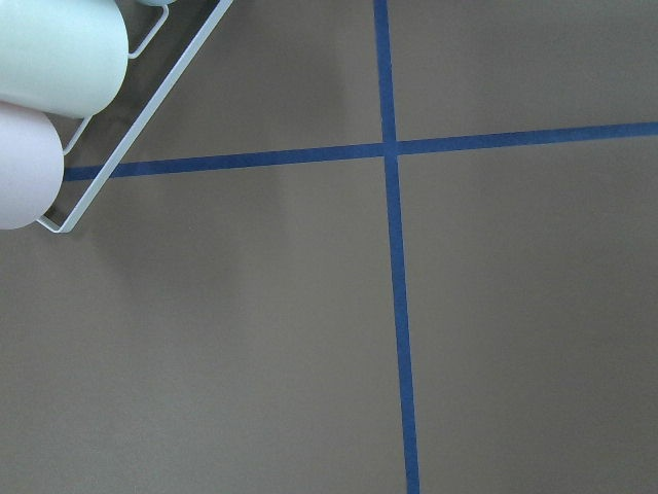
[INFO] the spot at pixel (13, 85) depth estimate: 0.23 m
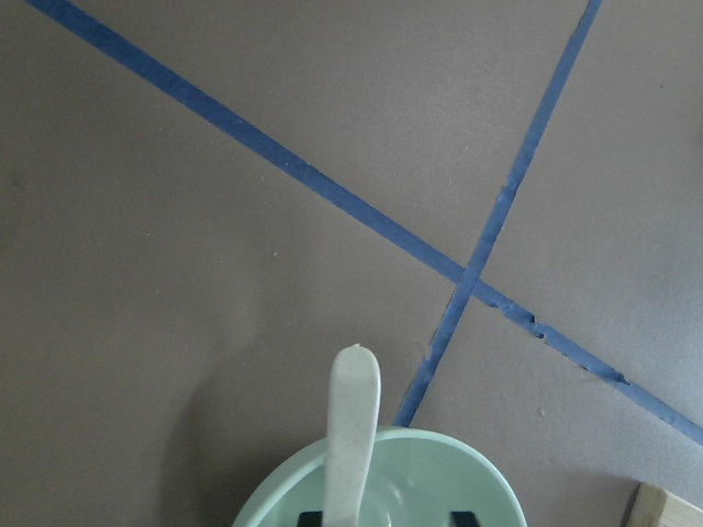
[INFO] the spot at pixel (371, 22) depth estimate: 0.25 m
